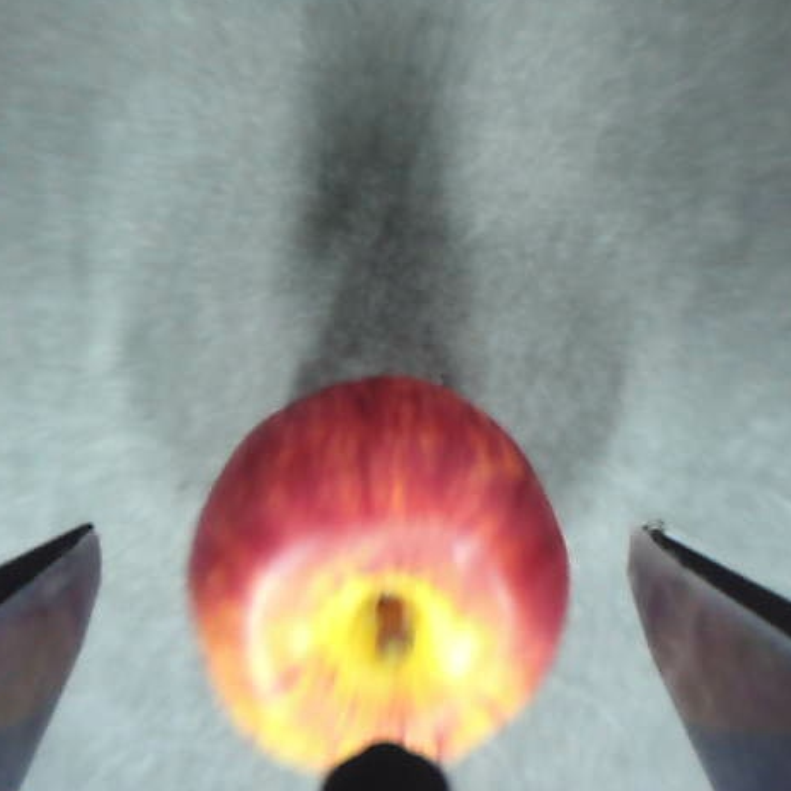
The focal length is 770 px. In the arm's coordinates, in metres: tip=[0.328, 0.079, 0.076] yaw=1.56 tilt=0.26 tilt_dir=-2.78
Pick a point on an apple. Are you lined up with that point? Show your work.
Apple: pixel (379, 570)
Spot straight below the gripper: (374, 544)
Offset right in the picture ≈ 0.002 m
Offset up in the picture ≈ 0.000 m
Picture right, in the arm's axes = (cos(yaw), sin(yaw)) = (cos(1.56), sin(1.56)) = (0.011, 1.000)
Picture up, in the arm's axes = (-sin(yaw), cos(yaw)) = (-1.000, 0.011)
Move = offset right × picture right + offset up × picture up = 0.002 × (0.011, 1.000) + 0.000 × (-1.000, 0.011) = (0.000, 0.002) m
Target = tip + move = (0.328, 0.079) + (0.000, 0.002) = (0.328, 0.081) m
Distance to move = √(0.000² + 0.002²) = 0.002 m
Lined up (within 0.02 m)? 0.002 < 0.02, so yes
